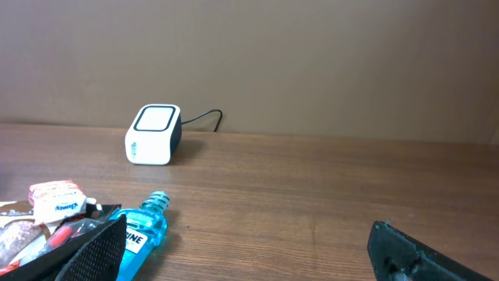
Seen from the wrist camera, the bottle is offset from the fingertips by 4.9 inches to the left.
